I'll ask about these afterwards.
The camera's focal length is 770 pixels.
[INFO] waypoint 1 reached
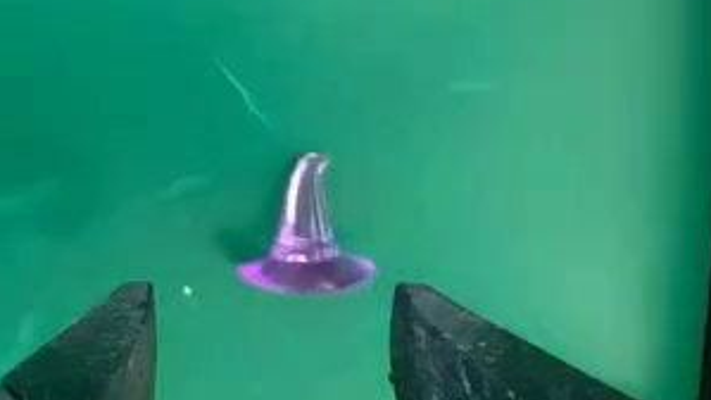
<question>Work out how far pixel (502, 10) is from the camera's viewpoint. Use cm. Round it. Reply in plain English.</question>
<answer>Somewhere near 14 centimetres.</answer>
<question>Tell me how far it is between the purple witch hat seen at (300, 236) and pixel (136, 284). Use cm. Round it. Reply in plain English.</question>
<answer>They're about 4 centimetres apart.</answer>
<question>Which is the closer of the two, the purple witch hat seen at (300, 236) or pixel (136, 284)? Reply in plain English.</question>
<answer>Should be pixel (136, 284).</answer>
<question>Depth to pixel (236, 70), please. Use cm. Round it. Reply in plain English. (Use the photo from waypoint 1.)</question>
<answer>I'd estimate 12 centimetres.</answer>
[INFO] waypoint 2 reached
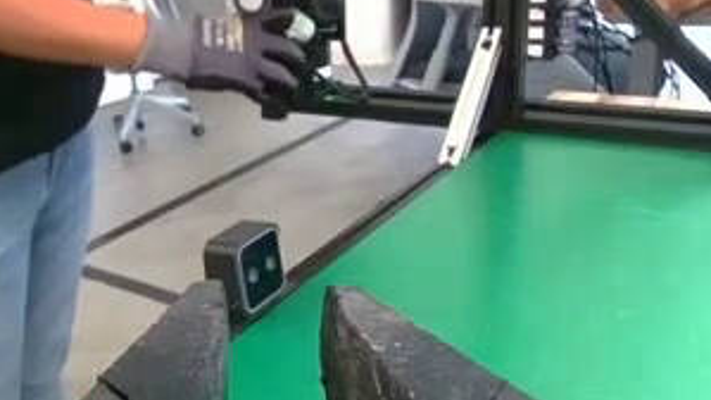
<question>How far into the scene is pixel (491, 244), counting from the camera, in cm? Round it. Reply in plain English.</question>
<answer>58 centimetres or so.</answer>
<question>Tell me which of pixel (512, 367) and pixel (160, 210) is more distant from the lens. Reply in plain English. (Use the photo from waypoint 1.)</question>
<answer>Farther: pixel (160, 210)</answer>
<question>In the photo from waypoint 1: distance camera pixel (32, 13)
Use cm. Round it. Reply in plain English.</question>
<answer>Maybe 10 centimetres.</answer>
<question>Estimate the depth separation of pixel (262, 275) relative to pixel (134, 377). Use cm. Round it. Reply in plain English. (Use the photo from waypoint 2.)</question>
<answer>by 42 centimetres</answer>
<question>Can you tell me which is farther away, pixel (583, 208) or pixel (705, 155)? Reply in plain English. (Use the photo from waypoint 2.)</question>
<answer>Pixel (705, 155) is the farther one.</answer>
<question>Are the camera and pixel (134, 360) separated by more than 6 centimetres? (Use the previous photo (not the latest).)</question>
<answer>yes</answer>
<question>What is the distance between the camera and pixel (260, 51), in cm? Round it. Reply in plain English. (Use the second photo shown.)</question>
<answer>That's 76 centimetres.</answer>
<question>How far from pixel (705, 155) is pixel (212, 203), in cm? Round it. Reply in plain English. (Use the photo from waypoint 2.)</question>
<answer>Roughly 242 centimetres in a straight line.</answer>
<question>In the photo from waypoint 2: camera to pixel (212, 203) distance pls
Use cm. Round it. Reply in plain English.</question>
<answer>302 centimetres from the camera.</answer>
